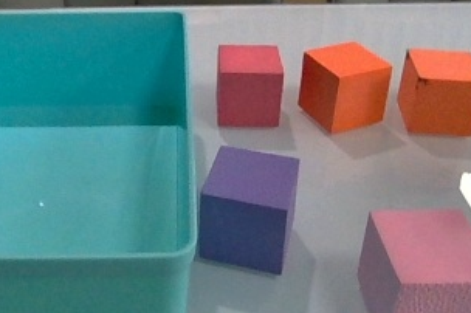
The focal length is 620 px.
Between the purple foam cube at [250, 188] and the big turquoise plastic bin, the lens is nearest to the purple foam cube.
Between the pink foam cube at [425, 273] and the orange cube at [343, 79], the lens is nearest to the pink foam cube.
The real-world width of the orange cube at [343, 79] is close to 8.0 cm.
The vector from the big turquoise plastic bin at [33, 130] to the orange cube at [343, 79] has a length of 28.8 cm.
